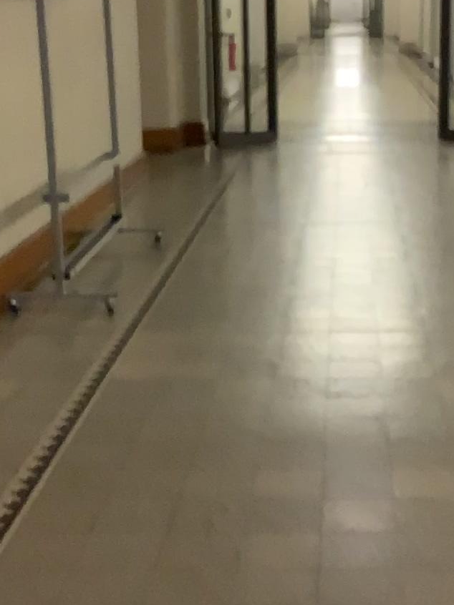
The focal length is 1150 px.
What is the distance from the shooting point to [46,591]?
276cm

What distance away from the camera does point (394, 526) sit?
9.89 feet

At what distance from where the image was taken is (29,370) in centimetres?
434

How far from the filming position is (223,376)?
421cm

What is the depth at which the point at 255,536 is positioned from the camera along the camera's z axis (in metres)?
2.99

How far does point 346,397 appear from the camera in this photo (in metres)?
3.97
